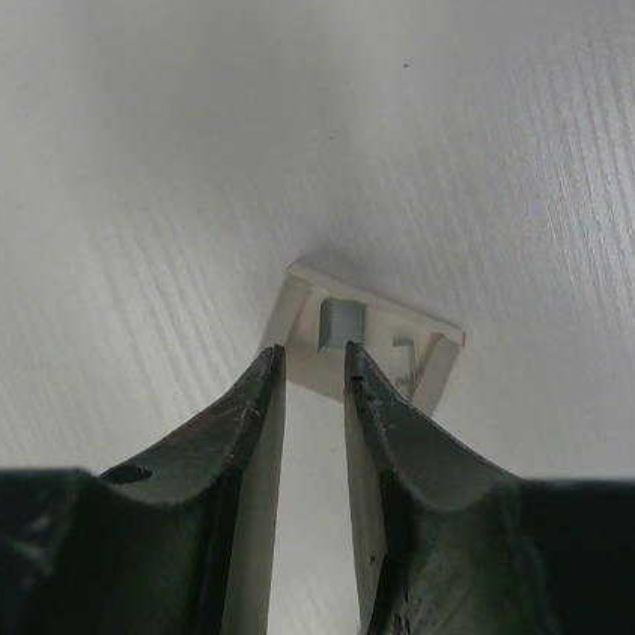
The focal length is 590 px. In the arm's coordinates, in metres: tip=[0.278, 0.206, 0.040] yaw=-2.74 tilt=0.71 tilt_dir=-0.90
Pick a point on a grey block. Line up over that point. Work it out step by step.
Grey block: at (339, 322)
Going straight down, the gripper lands at: (333, 333)
Gap right in the image ≈ 0.002 m
Gap up in the image ≈ 0.002 m
Image right, in the arm's axes = (cos(yaw), sin(yaw)) = (cos(-2.74), sin(-2.74)) = (-0.920, -0.391)
Image up, in the arm's axes = (-sin(yaw), cos(yaw)) = (0.391, -0.920)
Move = gap right × image right + gap up × image up = 0.002 × (-0.920, -0.391) + 0.002 × (0.391, -0.920) = (-0.001, -0.003) m
Target = tip + move = (0.278, 0.206) + (-0.001, -0.003) = (0.277, 0.203) m
Length of the move = √((-0.001)² + (-0.003)²) = 0.003 m
Lined up before moving (within 0.02 m)? 0.003 < 0.02, so yes
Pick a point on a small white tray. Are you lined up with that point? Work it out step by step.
Small white tray: at (432, 346)
Going straight down, the gripper lands at: (333, 333)
Gap right in the image ≈ 0.029 m
Gap up in the image ≈ -0.004 m
Image right, in the arm's axes = (cos(yaw), sin(yaw)) = (cos(-2.74), sin(-2.74)) = (-0.920, -0.391)
Image up, in the arm's axes = (-sin(yaw), cos(yaw)) = (0.391, -0.920)
Move = gap right × image right + gap up × image up = 0.029 × (-0.920, -0.391) + (-0.004) × (0.391, -0.920) = (-0.028, -0.008) m
Target = tip + move = (0.278, 0.206) + (-0.028, -0.008) = (0.250, 0.198) m
Length of the move = √((-0.028)² + (-0.008)²) = 0.029 m
Lined up (within 0.02 m)? 0.029 ≥ 0.02, so no
